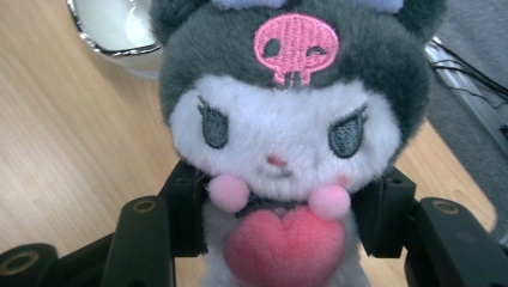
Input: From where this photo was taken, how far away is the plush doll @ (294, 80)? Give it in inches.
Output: 2.5 inches
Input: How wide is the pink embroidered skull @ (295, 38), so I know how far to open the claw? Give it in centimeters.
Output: 1.6 centimeters
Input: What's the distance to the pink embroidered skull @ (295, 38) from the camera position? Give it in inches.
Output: 2.5 inches
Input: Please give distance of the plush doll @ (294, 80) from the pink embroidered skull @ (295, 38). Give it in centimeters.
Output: 1.0 centimeters
